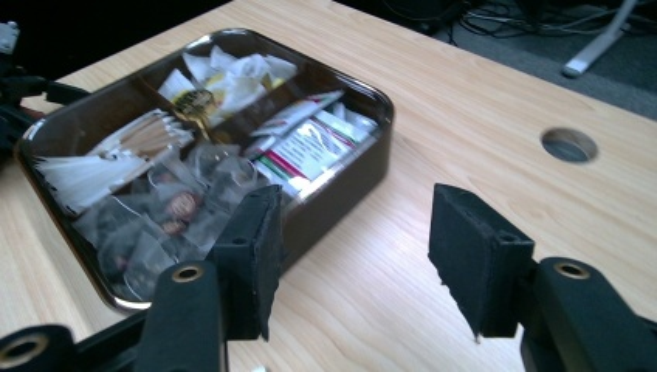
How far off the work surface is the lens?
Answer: 0.248 metres
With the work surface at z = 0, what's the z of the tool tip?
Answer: 0.155 metres
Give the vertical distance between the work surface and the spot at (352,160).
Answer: 0.063 metres
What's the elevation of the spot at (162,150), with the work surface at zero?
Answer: 0.055 metres
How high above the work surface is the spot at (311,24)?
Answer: 0.000 metres
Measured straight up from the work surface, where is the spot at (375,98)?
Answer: 0.059 metres
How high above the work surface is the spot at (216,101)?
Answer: 0.049 metres
